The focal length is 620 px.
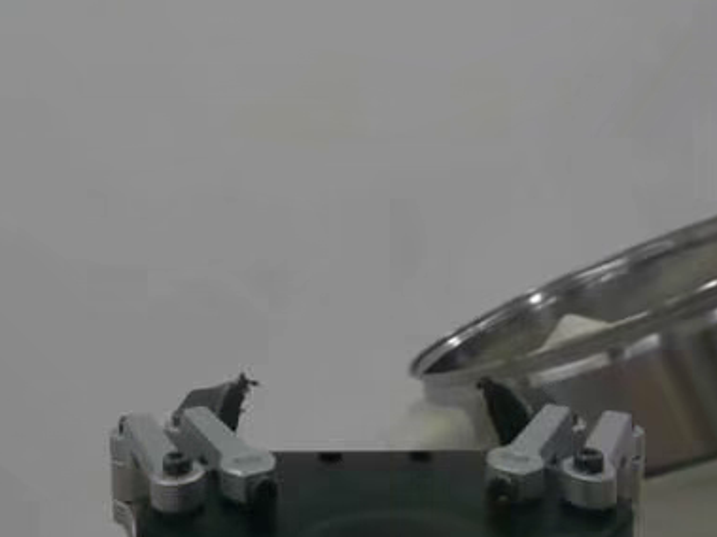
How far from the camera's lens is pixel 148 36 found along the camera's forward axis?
66.5 centimetres

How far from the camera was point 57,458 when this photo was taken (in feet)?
2.119

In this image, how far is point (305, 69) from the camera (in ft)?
2.275

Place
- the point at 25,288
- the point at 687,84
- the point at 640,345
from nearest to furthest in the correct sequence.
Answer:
the point at 640,345, the point at 25,288, the point at 687,84

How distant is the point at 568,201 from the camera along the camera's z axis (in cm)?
73.4

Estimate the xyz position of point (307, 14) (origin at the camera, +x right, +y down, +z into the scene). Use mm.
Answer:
(-59, -289, 695)

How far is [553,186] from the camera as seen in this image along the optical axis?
0.732 metres

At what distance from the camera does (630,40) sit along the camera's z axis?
0.754 metres

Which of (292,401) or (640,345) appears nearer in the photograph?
(640,345)

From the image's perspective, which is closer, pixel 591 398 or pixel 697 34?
pixel 591 398

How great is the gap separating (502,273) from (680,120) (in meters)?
0.295

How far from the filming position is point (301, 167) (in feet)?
2.265

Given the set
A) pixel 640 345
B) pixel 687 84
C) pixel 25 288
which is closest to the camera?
pixel 640 345

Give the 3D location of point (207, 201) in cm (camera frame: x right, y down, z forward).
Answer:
(-16.7, -7.4, 67.4)

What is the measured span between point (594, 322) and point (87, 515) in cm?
54.0

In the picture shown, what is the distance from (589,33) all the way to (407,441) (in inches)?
22.86

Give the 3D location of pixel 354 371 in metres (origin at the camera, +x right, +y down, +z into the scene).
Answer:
(-0.005, 0.113, 0.693)

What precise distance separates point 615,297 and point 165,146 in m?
0.475

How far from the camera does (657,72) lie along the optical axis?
0.758 meters

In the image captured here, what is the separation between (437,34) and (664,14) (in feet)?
0.950

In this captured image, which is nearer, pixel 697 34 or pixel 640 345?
pixel 640 345

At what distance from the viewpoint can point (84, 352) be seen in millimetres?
652

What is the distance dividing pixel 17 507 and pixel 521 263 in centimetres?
60.5
